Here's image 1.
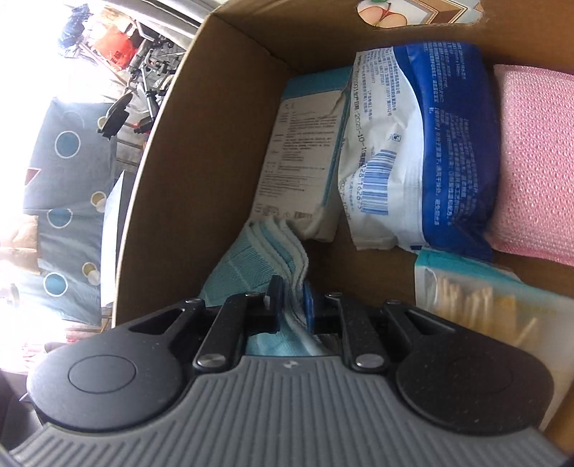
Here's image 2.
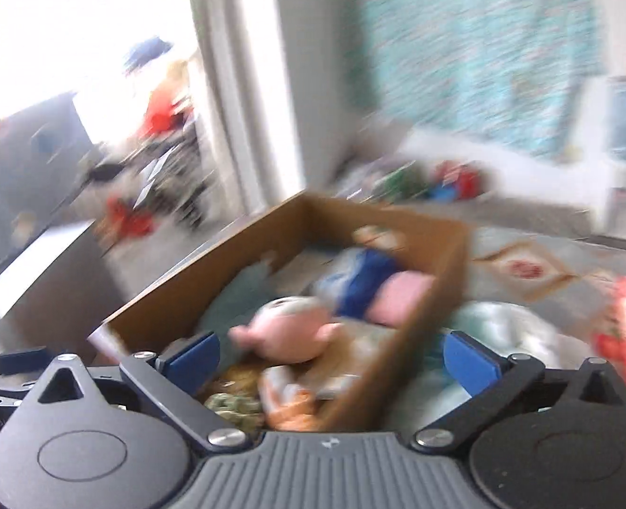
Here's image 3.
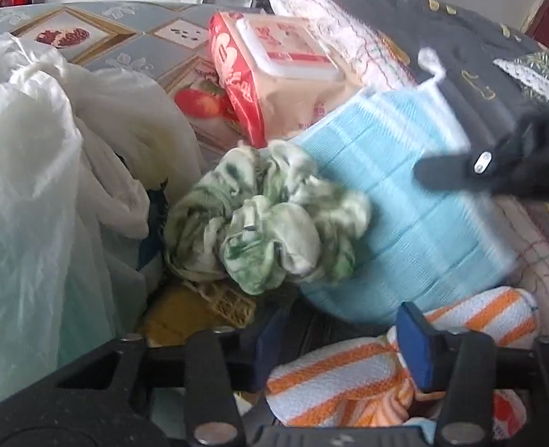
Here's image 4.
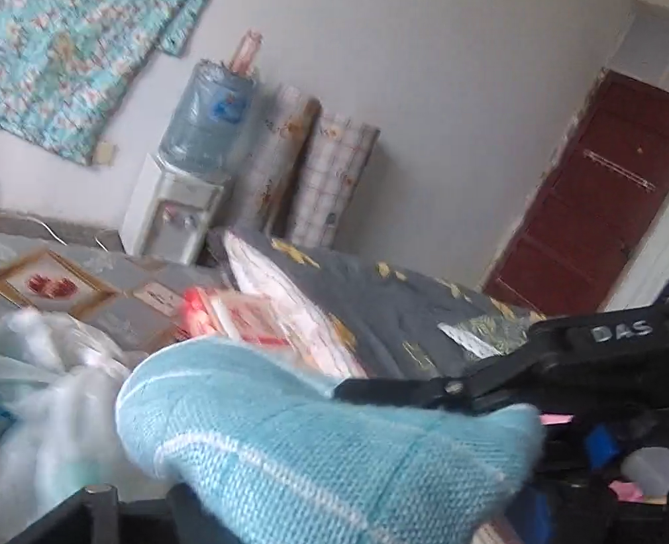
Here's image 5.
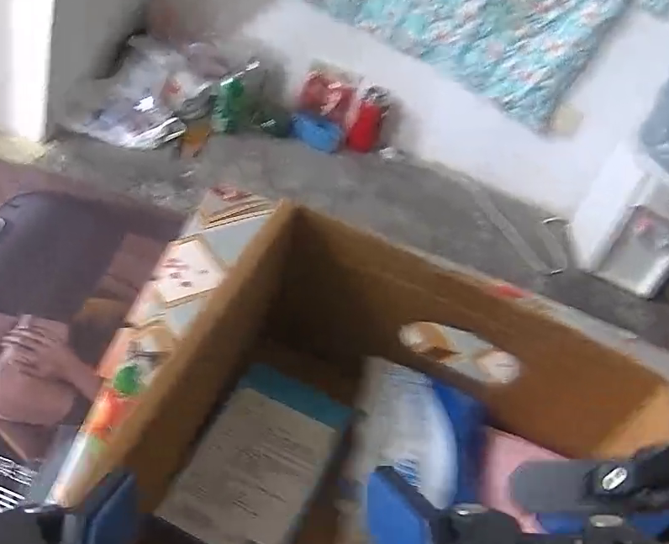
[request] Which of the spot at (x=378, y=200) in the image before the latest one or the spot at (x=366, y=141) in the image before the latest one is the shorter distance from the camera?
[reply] The spot at (x=366, y=141) in the image before the latest one
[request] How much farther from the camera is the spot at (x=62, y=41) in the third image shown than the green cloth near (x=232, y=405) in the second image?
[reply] 6.7 centimetres
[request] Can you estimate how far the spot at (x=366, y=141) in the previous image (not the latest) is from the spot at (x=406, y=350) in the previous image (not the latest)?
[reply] ~137.5 centimetres
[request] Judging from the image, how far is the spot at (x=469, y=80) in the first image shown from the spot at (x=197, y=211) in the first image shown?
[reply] ~20.9 centimetres
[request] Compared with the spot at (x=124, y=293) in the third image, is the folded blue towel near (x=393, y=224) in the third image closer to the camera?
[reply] Nope
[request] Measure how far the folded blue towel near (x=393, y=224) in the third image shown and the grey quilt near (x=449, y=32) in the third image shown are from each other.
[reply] ~49.0 centimetres
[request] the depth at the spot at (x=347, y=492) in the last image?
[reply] ~32.9 centimetres
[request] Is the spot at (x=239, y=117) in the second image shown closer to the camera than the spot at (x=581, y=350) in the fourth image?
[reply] Nope
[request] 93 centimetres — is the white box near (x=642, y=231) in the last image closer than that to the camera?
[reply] Nope
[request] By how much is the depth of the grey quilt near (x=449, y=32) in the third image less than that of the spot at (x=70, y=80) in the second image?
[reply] 122.6 centimetres
